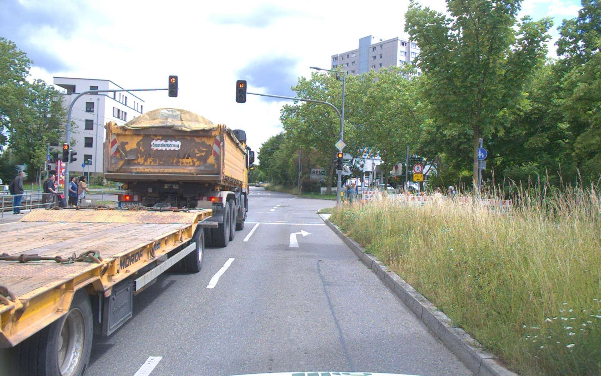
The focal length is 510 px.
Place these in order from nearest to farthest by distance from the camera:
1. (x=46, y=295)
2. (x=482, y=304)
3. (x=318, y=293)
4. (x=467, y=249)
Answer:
(x=46, y=295) < (x=482, y=304) < (x=467, y=249) < (x=318, y=293)

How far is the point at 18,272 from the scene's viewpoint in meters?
3.36

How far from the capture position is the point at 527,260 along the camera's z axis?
558cm

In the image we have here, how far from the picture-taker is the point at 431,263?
739 cm

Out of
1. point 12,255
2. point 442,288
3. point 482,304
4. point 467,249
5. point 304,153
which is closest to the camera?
point 12,255

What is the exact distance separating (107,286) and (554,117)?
28.8 m

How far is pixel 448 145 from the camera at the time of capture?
3172 centimetres

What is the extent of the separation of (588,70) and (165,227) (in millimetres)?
18651

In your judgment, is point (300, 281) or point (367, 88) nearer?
point (300, 281)

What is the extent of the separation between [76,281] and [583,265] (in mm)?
4161

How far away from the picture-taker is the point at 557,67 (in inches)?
1120

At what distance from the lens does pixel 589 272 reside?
4.46 metres

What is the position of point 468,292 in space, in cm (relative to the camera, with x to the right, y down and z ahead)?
(184, 116, 571)

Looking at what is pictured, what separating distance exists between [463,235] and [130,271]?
4147mm

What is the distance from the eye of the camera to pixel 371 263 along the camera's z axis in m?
9.91

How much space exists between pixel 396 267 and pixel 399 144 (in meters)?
47.8

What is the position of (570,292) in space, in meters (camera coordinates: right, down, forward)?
(2.28, 0.88, 4.33)

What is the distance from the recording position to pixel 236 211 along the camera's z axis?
14.1m

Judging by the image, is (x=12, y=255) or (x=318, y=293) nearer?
(x=12, y=255)

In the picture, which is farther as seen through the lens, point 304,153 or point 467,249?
point 304,153

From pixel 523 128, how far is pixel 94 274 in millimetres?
28224

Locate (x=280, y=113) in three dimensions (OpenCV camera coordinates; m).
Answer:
(-2.97, -8.19, 61.04)

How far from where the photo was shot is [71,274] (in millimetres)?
3306
